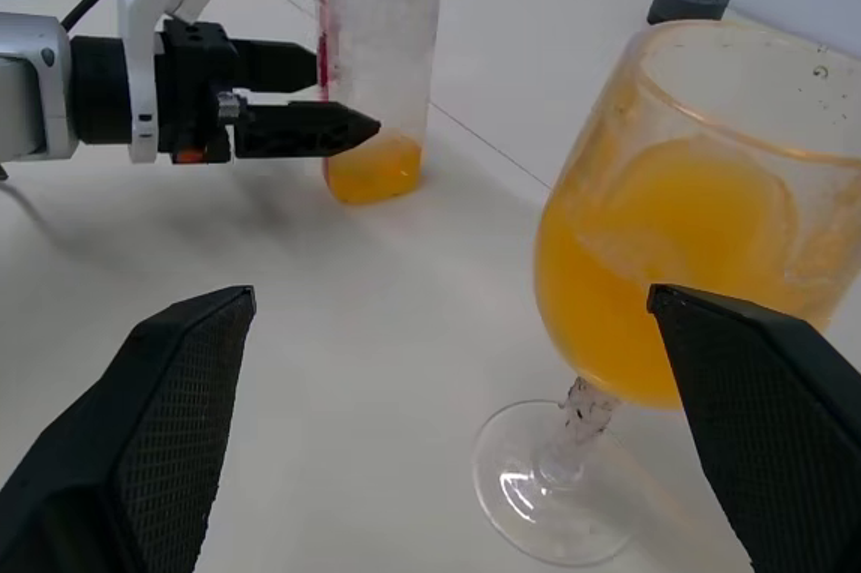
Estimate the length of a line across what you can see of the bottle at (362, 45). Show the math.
Physical size ≈ 5.8 cm
Edges: (320, 45), (434, 45)
Size in the image = 434 − 320 = 114 px
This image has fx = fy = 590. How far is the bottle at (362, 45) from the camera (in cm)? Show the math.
Distance from the camera = focal length × physical size / size in the image = 590 × 5.8 / 114 = 30.0 cm
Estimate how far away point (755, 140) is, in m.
0.12
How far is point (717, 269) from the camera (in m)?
0.13
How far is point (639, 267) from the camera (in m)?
0.13
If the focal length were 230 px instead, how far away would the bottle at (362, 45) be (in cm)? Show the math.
Distance from the camera = focal length × physical size / size in the image = 230 × 5.8 / 114 = 11.7 cm
